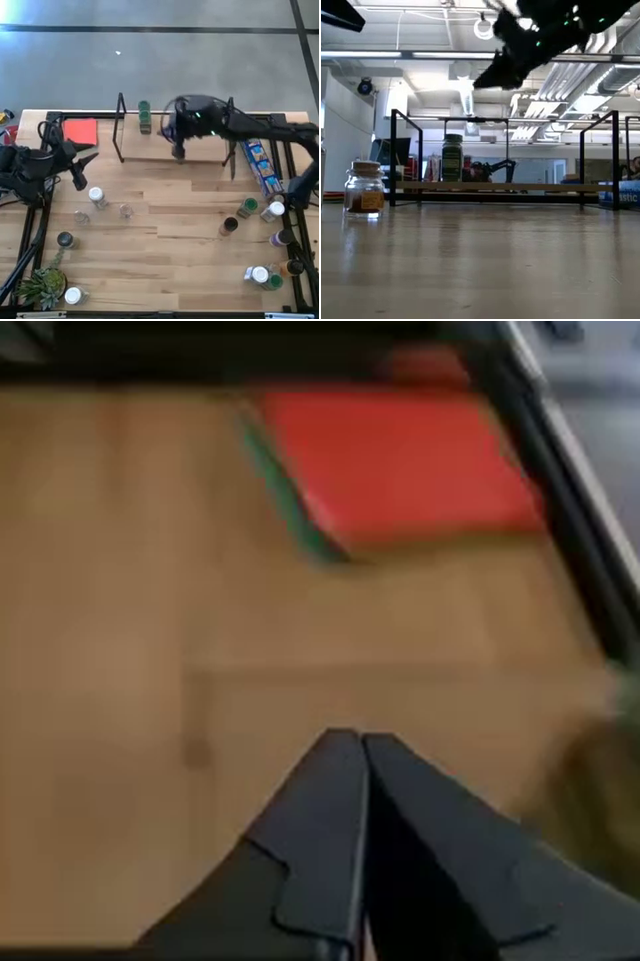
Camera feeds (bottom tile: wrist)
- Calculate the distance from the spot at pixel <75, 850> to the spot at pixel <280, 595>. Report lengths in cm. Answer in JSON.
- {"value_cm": 15.7}
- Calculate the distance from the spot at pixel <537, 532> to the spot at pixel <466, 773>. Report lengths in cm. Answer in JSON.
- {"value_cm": 19.7}
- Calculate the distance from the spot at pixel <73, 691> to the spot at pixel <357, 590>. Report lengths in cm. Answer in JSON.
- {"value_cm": 14.6}
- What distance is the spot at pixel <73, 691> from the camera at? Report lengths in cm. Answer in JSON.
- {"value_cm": 37.1}
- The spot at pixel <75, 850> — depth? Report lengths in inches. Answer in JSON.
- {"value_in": 12.9}
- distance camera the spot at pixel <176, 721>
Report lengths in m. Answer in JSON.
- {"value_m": 0.369}
